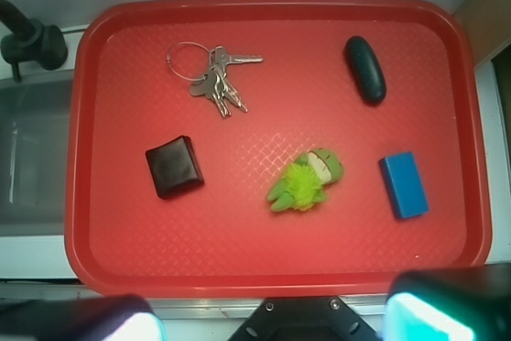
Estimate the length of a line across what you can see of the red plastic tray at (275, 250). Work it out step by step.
Physical span ≈ 40.2 cm
Edges: (68, 149), (481, 143)
Apparent span = √((481 - 68)² + (149 - 143)²) = 413 px
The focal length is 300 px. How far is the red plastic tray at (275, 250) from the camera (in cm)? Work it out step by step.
Depth = focal length × physical span / apparent span = 300 × 40.2 / 413 = 29.2 cm
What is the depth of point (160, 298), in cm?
28.0
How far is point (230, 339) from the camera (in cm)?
26.2
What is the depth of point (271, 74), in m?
0.30
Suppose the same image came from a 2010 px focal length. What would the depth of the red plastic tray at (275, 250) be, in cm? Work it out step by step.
Depth = focal length × physical span / apparent span = 2010 × 40.2 / 413 = 195.6 cm
